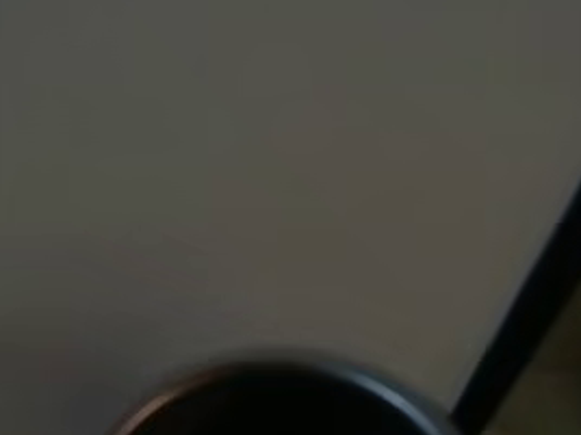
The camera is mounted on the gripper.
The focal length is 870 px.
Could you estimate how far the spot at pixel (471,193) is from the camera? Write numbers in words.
forty-four centimetres
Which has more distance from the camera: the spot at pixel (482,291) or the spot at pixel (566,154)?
the spot at pixel (482,291)
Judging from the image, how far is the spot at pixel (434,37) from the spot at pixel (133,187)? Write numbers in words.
fifteen centimetres
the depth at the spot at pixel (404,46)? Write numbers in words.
thirty-seven centimetres
